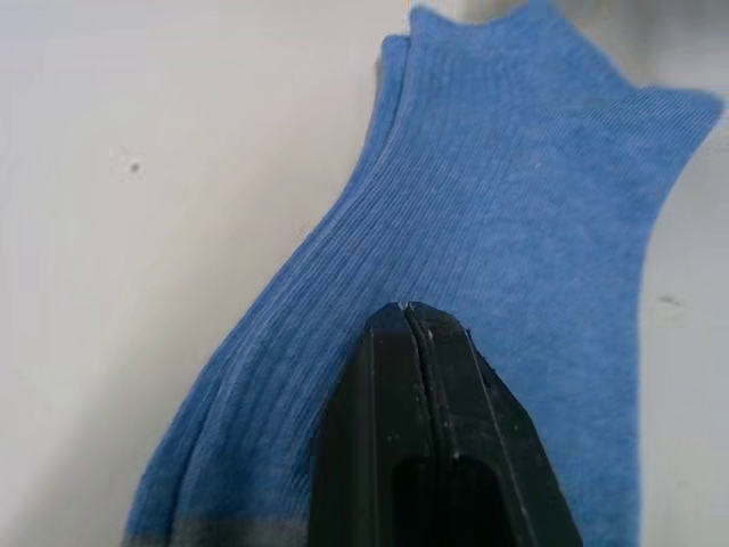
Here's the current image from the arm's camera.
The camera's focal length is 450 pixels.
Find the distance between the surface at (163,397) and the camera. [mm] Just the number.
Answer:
91
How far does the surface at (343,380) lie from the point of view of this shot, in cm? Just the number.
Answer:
7
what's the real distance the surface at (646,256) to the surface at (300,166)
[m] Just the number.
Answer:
0.10
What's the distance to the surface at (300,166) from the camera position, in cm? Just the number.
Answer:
13
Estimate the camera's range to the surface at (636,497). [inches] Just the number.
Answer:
3
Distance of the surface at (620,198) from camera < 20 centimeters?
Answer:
yes
